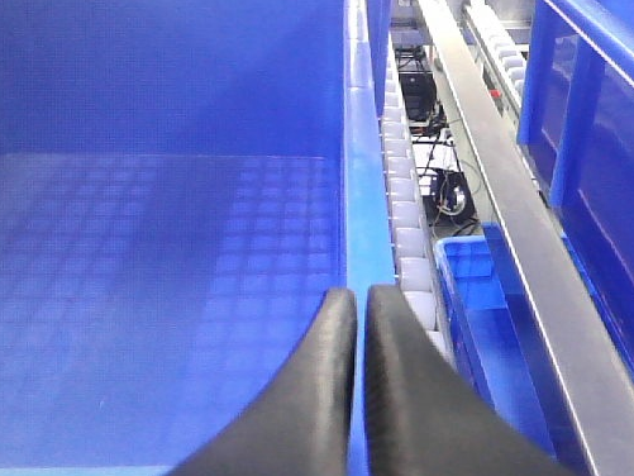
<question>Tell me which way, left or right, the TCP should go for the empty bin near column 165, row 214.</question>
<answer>Left.</answer>
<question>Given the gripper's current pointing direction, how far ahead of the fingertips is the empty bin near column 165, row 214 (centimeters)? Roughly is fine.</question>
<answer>33 centimetres.</answer>
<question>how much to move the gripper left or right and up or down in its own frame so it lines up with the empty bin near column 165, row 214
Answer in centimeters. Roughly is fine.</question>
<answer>Left 15 centimetres; down 13 centimetres.</answer>
